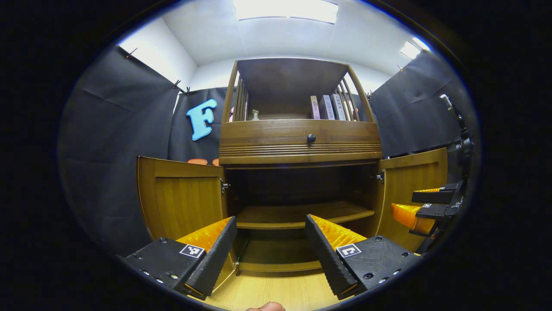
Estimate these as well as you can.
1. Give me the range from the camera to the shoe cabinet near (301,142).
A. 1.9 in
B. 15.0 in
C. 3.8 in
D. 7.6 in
B.
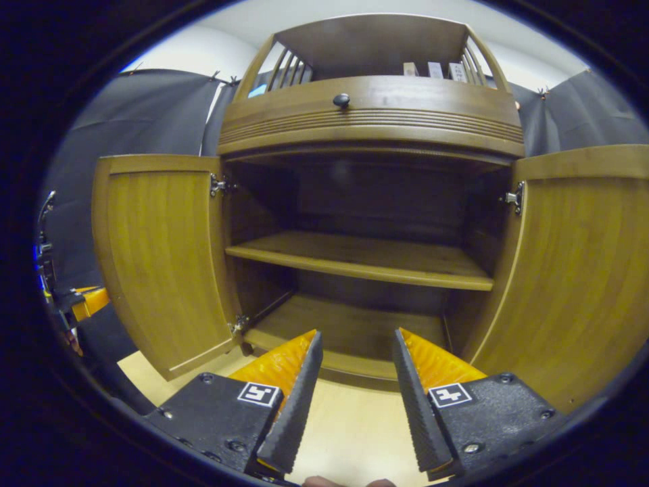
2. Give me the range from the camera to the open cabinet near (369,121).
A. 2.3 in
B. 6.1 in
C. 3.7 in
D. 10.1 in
D.
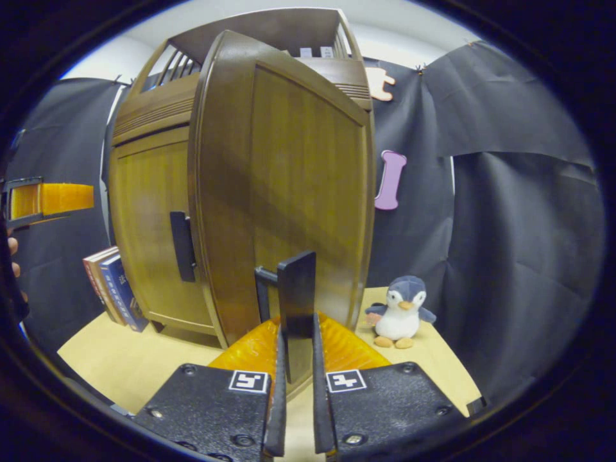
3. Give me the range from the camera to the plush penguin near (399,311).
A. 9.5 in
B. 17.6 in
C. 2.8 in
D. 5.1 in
B.
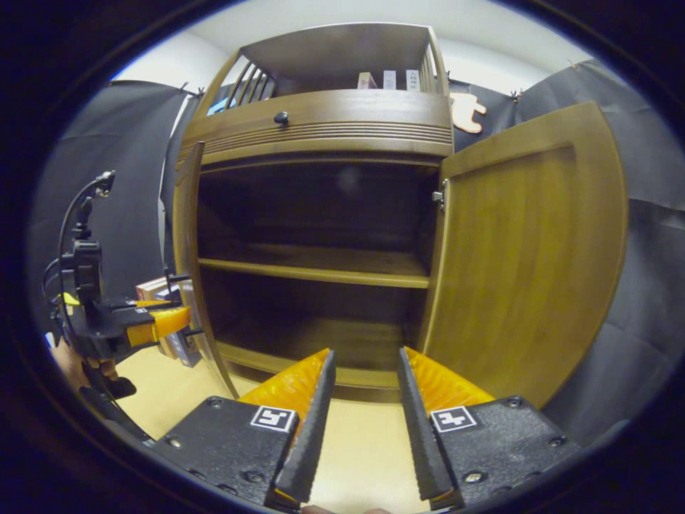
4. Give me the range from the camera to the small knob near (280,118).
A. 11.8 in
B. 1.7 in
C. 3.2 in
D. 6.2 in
A.
